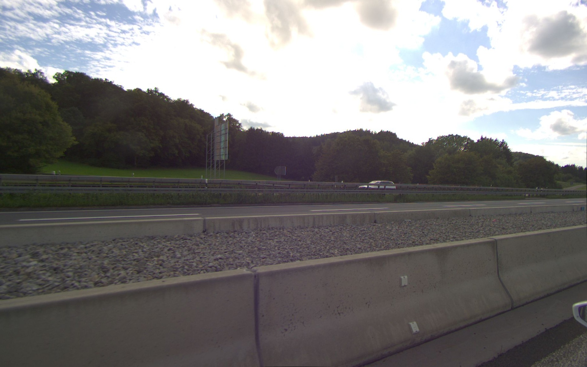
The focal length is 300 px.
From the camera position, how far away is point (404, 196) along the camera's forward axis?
93.4 feet

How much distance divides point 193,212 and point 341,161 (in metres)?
46.8

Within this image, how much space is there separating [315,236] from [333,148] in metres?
50.8

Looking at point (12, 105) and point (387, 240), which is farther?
point (12, 105)

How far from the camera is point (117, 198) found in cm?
1629

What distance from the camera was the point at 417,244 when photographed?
4.36 metres

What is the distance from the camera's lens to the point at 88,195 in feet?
51.7

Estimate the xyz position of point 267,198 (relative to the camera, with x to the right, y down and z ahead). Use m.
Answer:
(-1.92, 0.81, 20.81)

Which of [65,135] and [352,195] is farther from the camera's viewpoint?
[65,135]

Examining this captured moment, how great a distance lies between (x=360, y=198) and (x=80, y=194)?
19260 mm

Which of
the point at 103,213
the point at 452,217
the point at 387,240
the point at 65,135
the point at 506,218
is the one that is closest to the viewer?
the point at 387,240

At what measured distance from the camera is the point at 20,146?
3351cm

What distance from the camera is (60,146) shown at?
34.5 metres

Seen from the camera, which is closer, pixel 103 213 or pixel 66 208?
pixel 103 213

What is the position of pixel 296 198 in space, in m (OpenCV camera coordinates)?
(0.07, 0.87, 21.91)

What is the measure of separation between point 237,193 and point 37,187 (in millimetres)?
10179

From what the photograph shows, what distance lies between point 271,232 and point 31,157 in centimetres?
3772

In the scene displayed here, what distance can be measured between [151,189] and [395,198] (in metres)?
20.1

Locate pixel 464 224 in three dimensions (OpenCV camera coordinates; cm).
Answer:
(356, 78, 635)

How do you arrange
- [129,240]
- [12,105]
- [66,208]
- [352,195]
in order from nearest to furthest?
1. [129,240]
2. [66,208]
3. [352,195]
4. [12,105]

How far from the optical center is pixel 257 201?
66.2ft

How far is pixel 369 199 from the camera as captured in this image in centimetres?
2555

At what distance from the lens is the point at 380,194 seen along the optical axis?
2713cm
